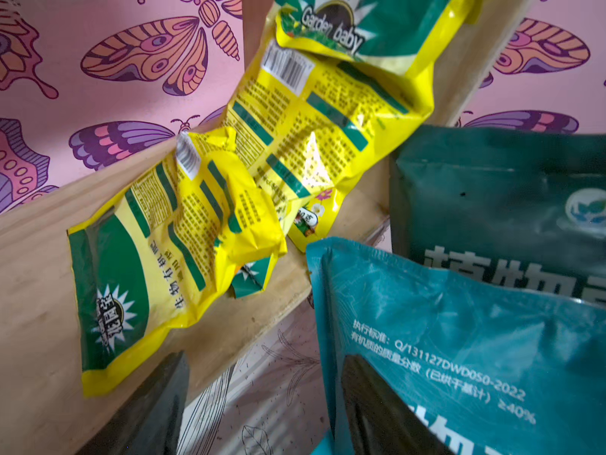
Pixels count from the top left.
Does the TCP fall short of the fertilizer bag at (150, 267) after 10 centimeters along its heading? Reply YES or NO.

NO

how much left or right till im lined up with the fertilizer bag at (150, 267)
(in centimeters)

Left 7.0 centimeters

